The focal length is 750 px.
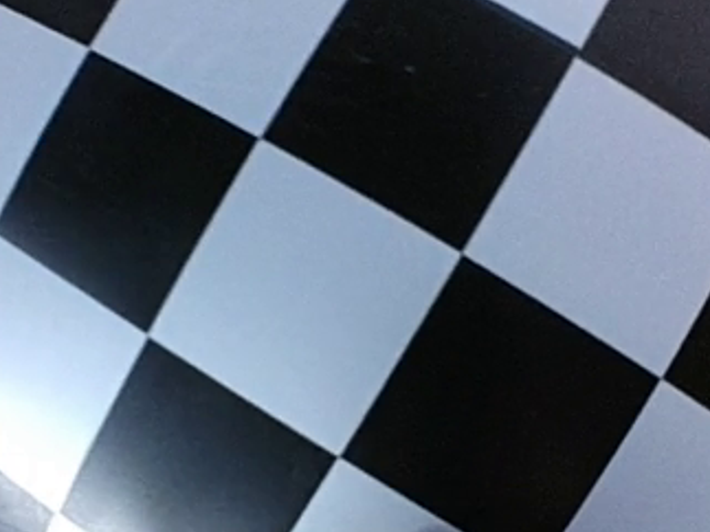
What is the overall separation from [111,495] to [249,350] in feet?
0.100

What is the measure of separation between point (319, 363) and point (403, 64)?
42 mm

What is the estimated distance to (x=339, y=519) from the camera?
0.097 m

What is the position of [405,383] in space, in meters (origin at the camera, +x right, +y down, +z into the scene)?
(0.007, 0.015, 0.097)

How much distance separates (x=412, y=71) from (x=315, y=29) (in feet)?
0.049

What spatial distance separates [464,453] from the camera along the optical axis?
95 millimetres

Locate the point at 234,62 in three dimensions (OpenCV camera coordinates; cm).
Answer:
(-1.7, -2.9, 10.3)

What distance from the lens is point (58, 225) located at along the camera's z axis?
4.12 inches

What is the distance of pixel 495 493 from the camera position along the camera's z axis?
95 millimetres

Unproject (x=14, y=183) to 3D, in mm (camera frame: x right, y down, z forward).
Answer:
(-52, -13, 106)

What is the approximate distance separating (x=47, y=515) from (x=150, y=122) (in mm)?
61

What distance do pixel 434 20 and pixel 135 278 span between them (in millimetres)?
55

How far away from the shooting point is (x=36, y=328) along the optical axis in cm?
10.4

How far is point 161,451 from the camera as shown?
10.0cm

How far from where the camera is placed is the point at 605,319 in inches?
3.71

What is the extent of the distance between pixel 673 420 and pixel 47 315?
0.295ft

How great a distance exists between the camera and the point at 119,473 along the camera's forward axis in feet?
0.331

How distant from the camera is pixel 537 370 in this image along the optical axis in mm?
95
